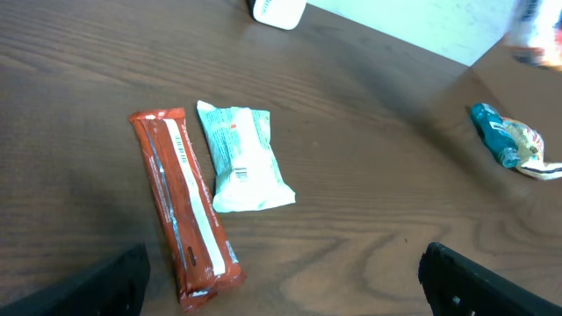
Question: What is the projected distance from the fingertips to the packet at 209,272 along the approach direction? A rough figure will do.
Answer: 3 inches

Question: Give me the in-plane correction for aiming the gripper at the packet at 209,272. A rough figure will do.
Answer: Left: 2 inches and down: 4 inches

